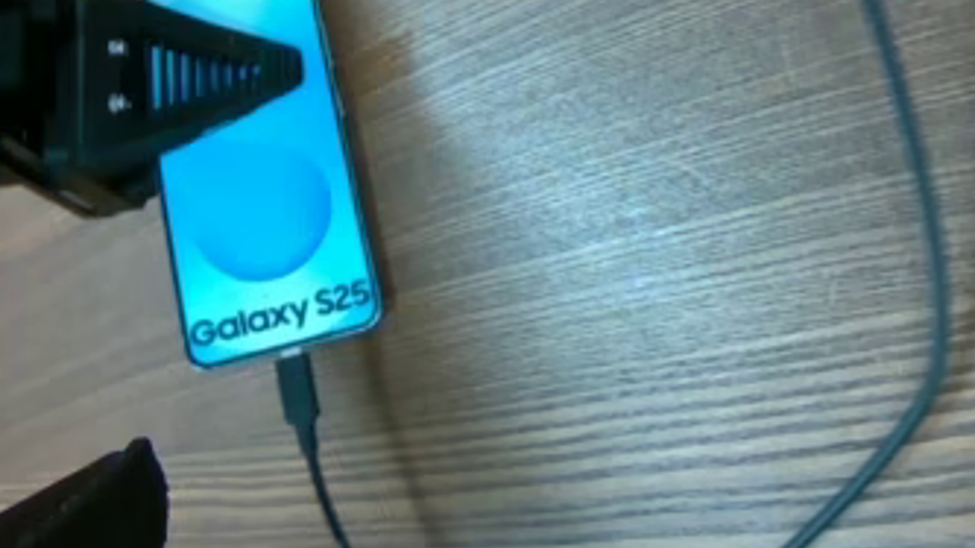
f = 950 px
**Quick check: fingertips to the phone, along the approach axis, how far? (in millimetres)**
223

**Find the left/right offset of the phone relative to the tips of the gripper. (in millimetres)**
121 left

